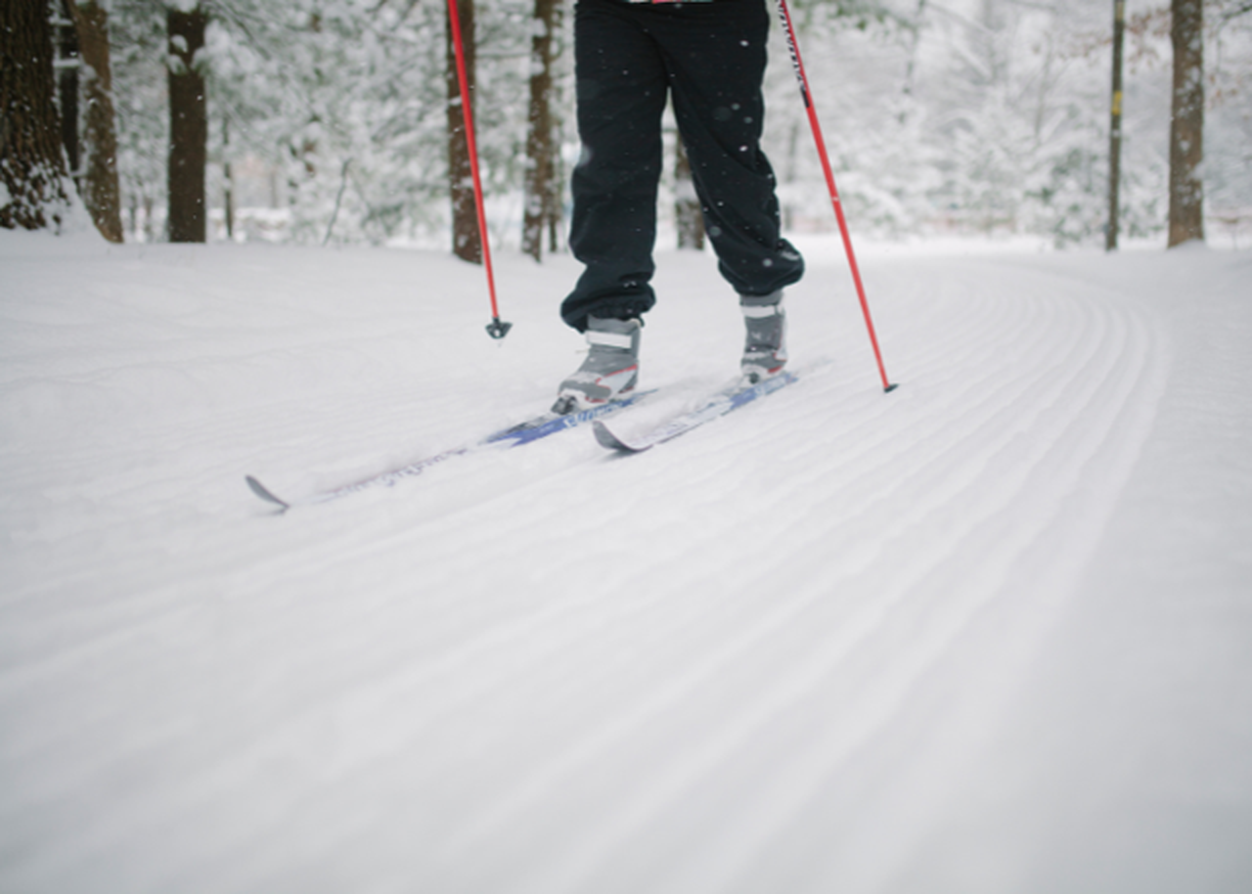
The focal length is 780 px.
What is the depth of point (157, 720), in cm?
90.8
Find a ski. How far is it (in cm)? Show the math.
Position in the image: (491, 441)
Edge pixels: (257, 495), (652, 394)
Size in the image = sqrt((652 - 257)**2 + (495 - 394)**2) = 408 px
Physical size ~ 90.7 cm
Distance from the camera = focal length * physical size / size in the image = 780 * 90.7 / 408 = 173.4 cm
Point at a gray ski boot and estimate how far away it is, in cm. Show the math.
Position in the image: (603, 366)
Edge pixels: (564, 413), (636, 319)
Size in the image = sqrt((636 - 564)**2 + (413 - 319)**2) = 118 px
Physical size ~ 30.7 cm
Distance from the camera = focal length * physical size / size in the image = 780 * 30.7 / 118 = 202.9 cm
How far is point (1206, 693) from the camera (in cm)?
89.5
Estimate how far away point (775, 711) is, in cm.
90.7
